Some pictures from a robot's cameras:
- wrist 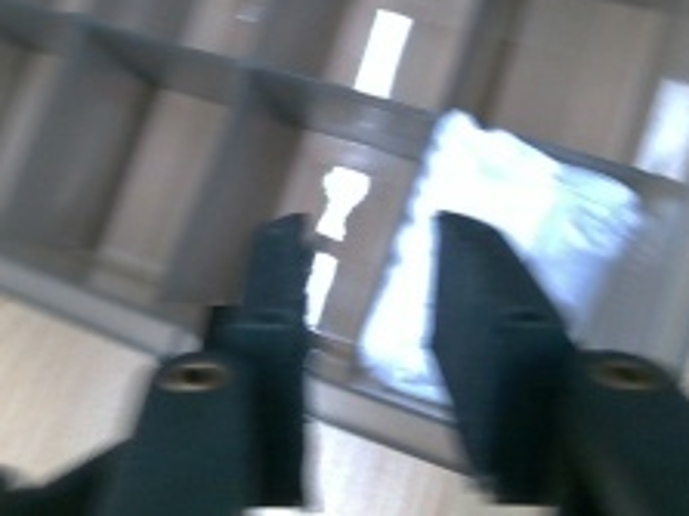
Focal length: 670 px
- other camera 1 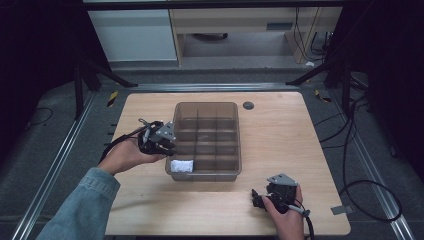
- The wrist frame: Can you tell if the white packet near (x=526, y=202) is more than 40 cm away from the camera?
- No
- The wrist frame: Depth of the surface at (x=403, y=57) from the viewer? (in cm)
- It's about 23.7 cm away.
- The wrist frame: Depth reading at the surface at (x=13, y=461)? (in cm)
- It's roughly 23.5 cm from the lens.
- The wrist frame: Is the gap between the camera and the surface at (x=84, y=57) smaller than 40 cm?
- Yes
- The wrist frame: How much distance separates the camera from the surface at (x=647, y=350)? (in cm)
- About 14.0 cm.
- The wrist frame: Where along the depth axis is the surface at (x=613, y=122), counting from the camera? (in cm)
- Roughly 22.4 cm from the viewpoint.
